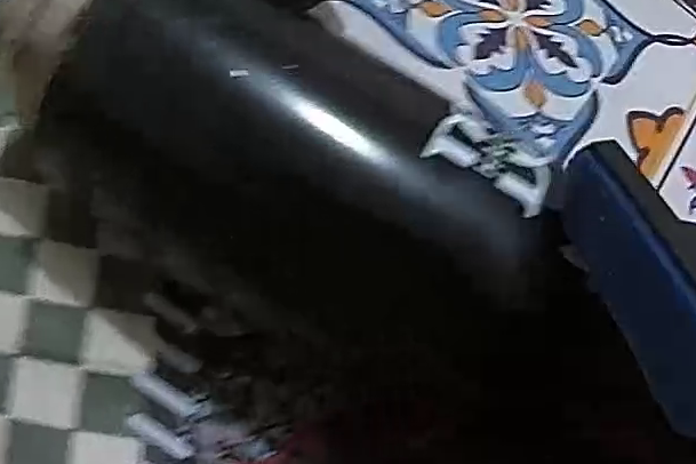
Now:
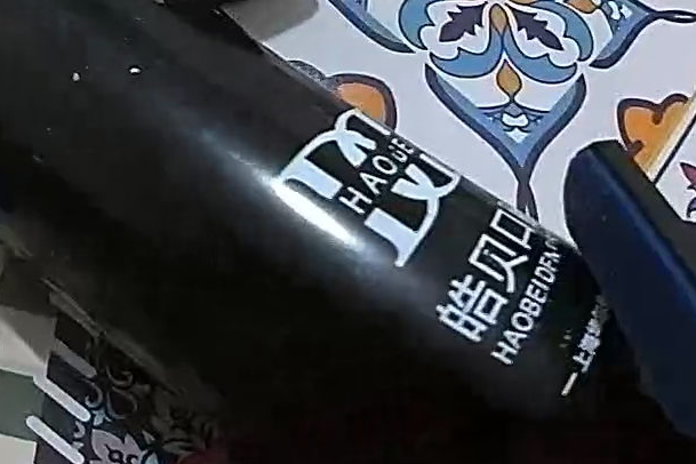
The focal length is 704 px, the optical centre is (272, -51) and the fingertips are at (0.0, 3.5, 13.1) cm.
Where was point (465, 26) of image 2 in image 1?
[494, 46]
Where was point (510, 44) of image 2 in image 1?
[533, 62]
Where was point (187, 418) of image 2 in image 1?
[288, 403]
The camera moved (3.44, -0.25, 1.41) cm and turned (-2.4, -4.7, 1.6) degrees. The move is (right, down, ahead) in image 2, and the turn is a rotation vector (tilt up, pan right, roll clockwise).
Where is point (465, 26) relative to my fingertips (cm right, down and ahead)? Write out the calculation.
In image 1: (494, 46)
Lens distortion: small
With the camera's turn undone = (494, 46) rotated by (2.4, 4.7, -1.6) degrees = (560, 11)
Disparity in x = 560 - 465 = 95 px
Pixels from centre = 560 - 272 = 288 px
Depth = (focal length * move right - pixels from centre * move ahead) / disparity = (704 * 3.44 - 288 * 1.41) / 95 = (2421.76 - 406.08) / 95 = 2015.68 / 95 = 21.2 cm
Right of the camera ≈ 6.0 cm
Down from the camera ≈ 2.4 cm
Offset = (right, down, depth) - fingertips = (6.0, 2.4, 21.2) - (0.0, 3.5, 13.1) = (6.0, -1.1, 8.1) cm
Is that point where the fingertips would close? no
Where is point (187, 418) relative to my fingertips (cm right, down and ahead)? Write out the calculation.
In image 1: (288, 403)
Lens distortion: too large to triangulate
Depth by eye ≈ 12.3 cm
Right of the camera ≈ -1.8 cm
Down from the camera ≈ 9.8 cm
Offset = (right, down, depth) - fingertips = (-1.8, 9.8, 12.3) - (0.0, 3.5, 13.1) = (-1.8, 6.3, -0.8) cm
Is that point where the fingertips would close? no
